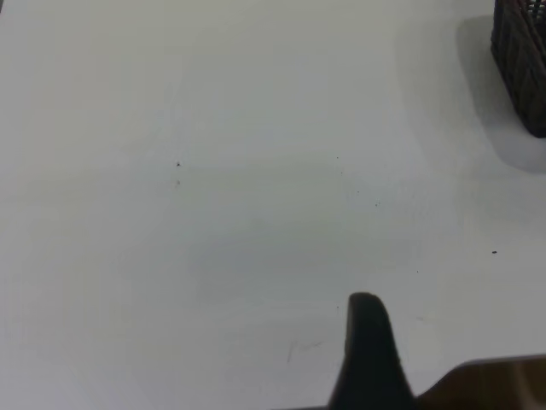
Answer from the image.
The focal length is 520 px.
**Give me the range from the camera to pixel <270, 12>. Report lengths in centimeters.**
58.9 centimeters

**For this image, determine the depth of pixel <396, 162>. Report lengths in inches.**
19.5 inches

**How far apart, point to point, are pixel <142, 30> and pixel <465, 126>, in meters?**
0.360 meters

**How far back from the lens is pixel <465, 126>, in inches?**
20.1 inches

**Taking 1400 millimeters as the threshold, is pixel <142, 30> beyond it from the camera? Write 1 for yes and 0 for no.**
0

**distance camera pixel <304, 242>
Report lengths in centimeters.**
46.0 centimeters

